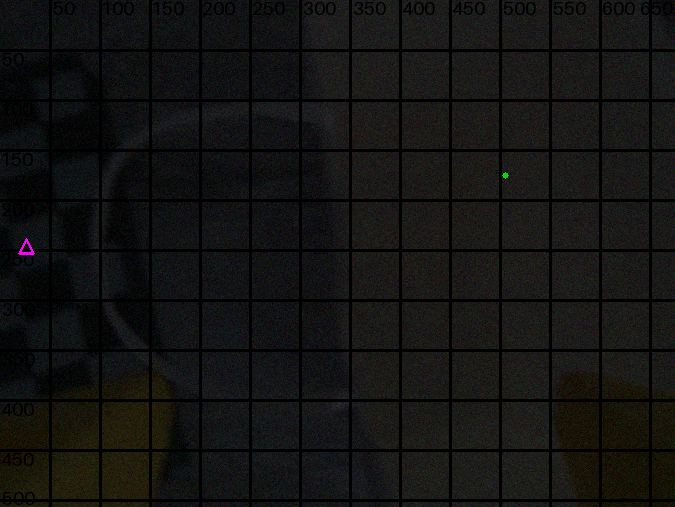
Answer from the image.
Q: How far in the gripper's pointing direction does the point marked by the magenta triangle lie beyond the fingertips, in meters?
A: ~0.252 m
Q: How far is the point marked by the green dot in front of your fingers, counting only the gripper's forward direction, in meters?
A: ~0.219 m
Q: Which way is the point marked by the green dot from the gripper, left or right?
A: Right
